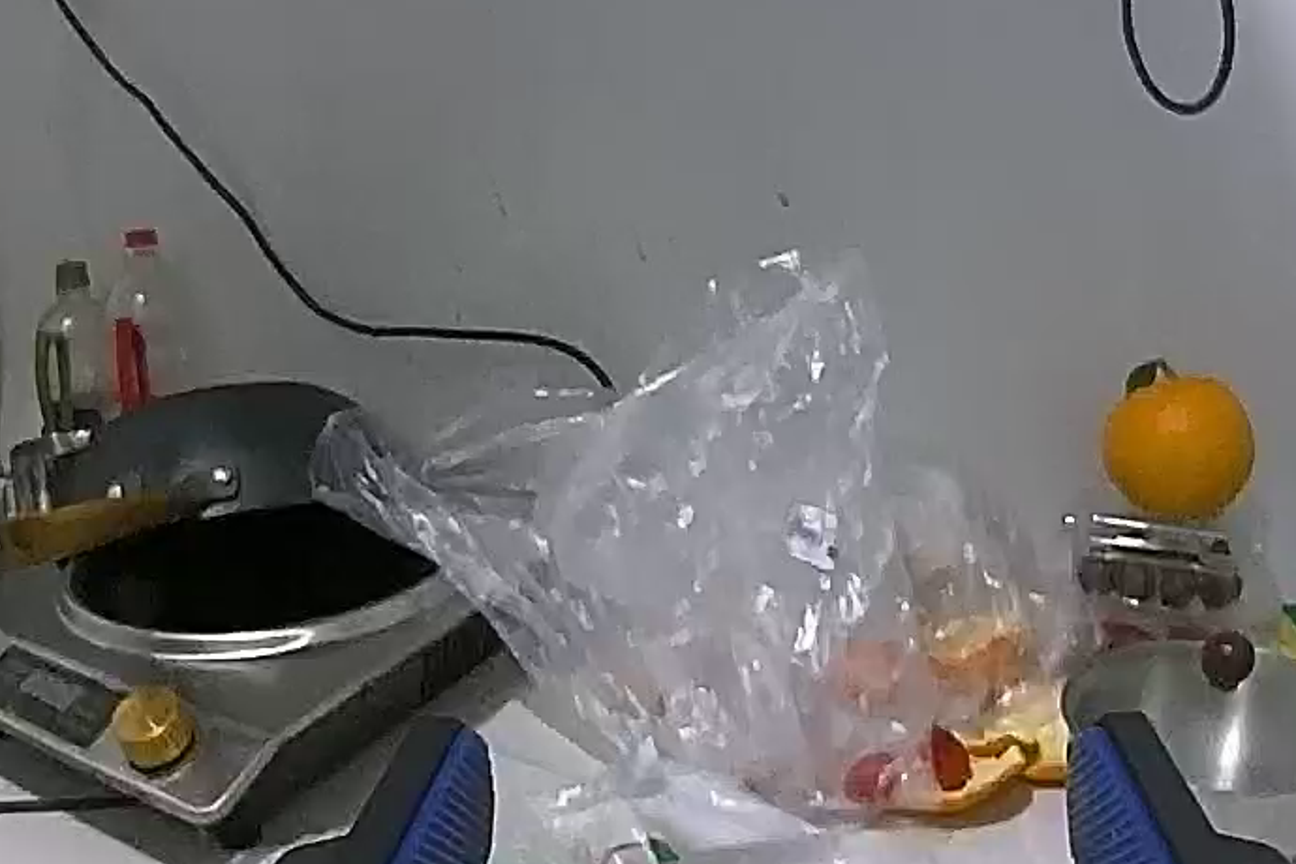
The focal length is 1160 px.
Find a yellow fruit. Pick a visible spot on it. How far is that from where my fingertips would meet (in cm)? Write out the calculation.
Where the fingertips would meet: pixel (787, 744), depth: about 12.9 cm
Yellow fruit: pixel (1176, 447), depth: about 66.4 cm
Forward = object depth - fingertip depth = 66.4 - 12.9 = 53.5 cm
Right of the fingertips: about 23.7 cm
Down from the fingertips: about -2.3 cm
Total distance = sqrt(forward^2 + right^2 + down^2) = sqrt(53.5^2 + 23.7^2 + (-2.3)^2) = 58.6 cm
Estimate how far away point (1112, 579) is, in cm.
71.7
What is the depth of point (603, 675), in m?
0.633
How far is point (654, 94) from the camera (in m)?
0.830
